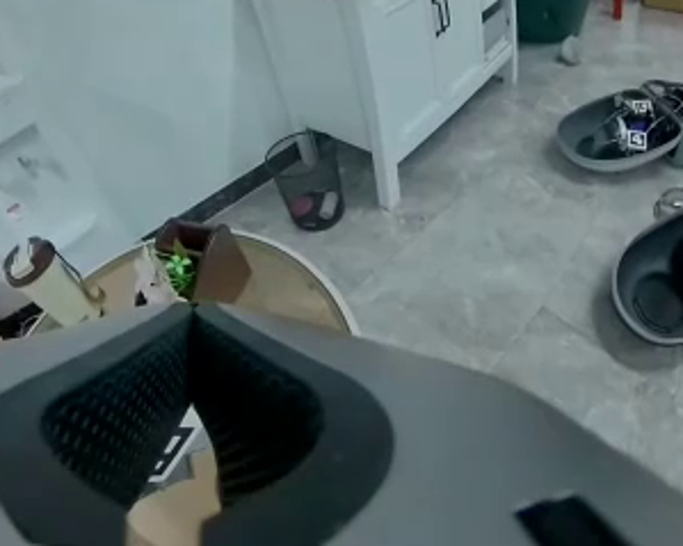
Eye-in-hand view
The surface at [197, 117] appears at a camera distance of 1.011 meters.
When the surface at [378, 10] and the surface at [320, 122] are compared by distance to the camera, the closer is the surface at [378, 10].
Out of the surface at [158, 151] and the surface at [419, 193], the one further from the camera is the surface at [419, 193].
